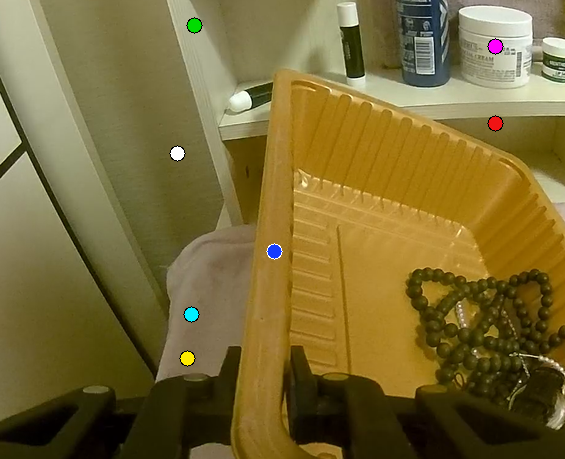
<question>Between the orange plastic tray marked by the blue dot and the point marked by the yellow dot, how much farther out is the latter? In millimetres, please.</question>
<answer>around 143 mm</answer>
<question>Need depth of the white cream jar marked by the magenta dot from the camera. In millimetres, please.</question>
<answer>around 304 mm</answer>
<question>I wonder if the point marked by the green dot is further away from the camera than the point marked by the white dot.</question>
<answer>no</answer>
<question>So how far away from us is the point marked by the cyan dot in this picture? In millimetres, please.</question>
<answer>around 320 mm</answer>
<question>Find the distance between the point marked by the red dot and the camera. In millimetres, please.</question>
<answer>around 409 mm</answer>
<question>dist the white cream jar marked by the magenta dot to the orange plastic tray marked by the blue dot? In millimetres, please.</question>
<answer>around 274 mm</answer>
